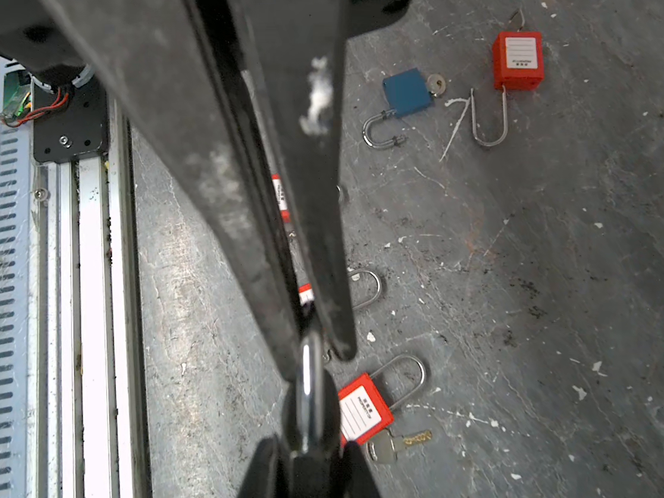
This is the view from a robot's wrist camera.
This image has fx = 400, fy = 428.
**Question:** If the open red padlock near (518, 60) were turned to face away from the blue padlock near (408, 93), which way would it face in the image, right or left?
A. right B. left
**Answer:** A

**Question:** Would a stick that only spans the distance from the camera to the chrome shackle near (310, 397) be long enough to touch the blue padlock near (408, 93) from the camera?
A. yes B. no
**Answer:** B

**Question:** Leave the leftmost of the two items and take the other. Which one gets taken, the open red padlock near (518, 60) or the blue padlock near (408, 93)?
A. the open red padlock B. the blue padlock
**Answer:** A

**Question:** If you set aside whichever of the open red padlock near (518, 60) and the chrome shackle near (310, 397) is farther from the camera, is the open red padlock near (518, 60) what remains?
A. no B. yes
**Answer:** A

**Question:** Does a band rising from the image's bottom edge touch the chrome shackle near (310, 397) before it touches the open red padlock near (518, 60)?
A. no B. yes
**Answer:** B

